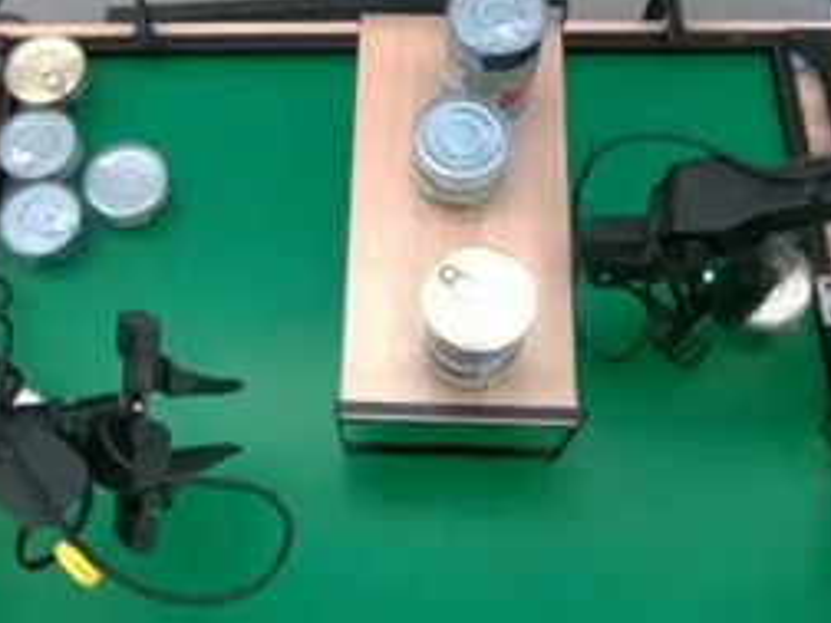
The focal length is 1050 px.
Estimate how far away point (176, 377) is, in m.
0.788
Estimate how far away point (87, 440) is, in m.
0.756
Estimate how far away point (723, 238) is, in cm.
78.7
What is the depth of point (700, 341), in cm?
93.3
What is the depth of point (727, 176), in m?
0.785
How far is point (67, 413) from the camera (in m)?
0.760
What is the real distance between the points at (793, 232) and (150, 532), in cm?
59.6
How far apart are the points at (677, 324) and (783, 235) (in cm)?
12.1
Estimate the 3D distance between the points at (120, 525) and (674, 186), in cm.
49.5
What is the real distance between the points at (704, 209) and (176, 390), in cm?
41.7
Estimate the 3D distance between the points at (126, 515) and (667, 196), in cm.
47.4
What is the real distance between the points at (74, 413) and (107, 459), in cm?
4.6
